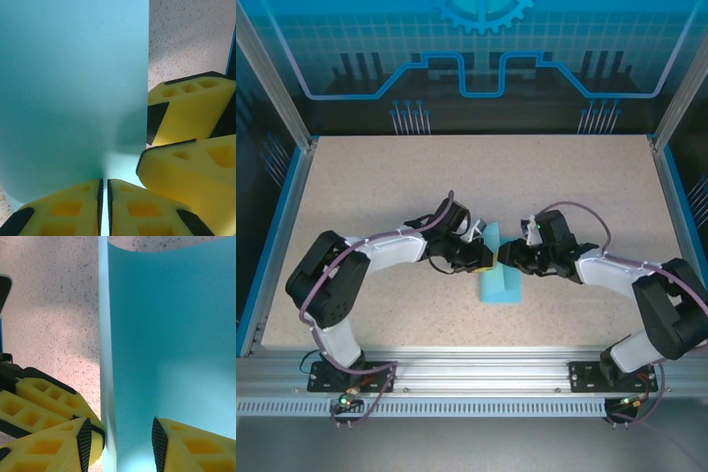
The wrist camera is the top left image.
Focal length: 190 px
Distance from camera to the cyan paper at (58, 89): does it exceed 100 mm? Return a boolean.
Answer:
false
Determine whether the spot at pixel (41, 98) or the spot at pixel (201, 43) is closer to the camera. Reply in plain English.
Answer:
Looks like the spot at pixel (41, 98).
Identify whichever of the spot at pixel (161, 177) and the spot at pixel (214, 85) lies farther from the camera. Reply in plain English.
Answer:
The spot at pixel (214, 85) sits farther back.
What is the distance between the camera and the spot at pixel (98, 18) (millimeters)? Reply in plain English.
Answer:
About 74 mm from the camera.
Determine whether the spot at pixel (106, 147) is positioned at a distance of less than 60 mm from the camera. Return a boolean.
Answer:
false
